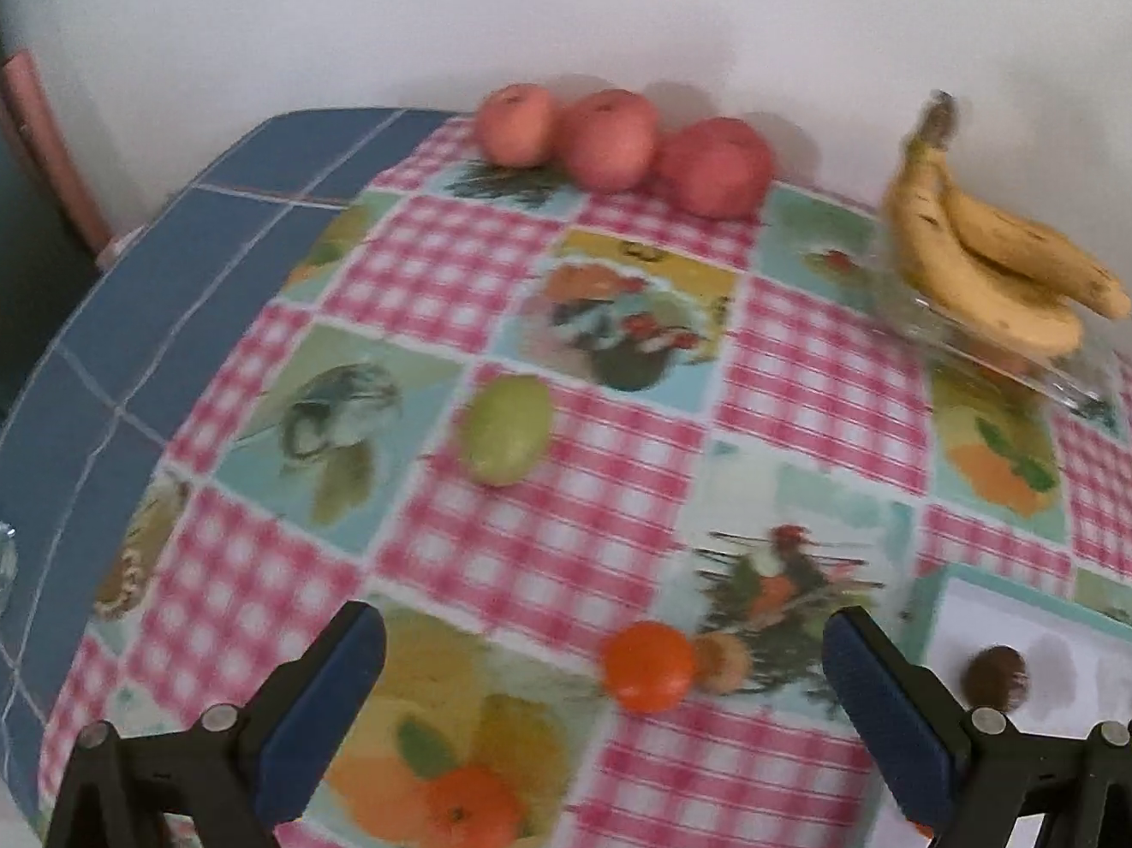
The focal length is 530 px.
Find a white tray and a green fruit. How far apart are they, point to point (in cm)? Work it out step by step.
White tray: at (954, 607), depth ≈ 20.8 cm
Green fruit: at (506, 426), depth ≈ 21.6 cm
Difference across the image ≈ 23.1 cm
Depth difference = 21.6 − 20.8 = 0.8 cm
Straight-line distance = √(difference across the image² + depth difference²) = √(23.1² + 0.8²) = 23.1 cm
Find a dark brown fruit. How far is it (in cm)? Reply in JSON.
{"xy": [997, 678], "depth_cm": 16.7}
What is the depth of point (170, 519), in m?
0.22
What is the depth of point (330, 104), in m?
0.43
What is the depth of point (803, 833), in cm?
16.7
